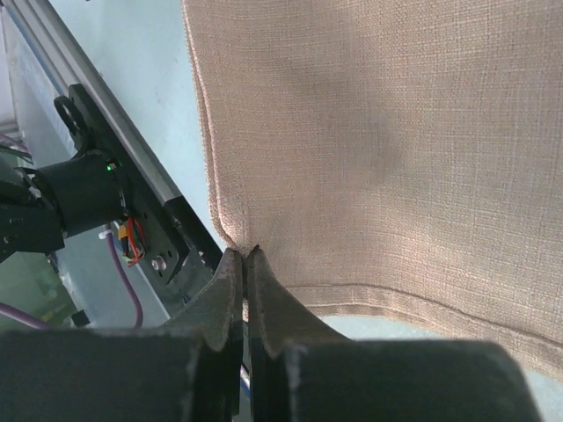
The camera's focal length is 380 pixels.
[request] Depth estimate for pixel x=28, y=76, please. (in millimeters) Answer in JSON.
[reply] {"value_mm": 435}
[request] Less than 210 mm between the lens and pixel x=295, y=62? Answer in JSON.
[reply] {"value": true}
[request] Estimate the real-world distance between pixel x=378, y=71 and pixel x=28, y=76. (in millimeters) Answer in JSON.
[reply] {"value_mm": 467}
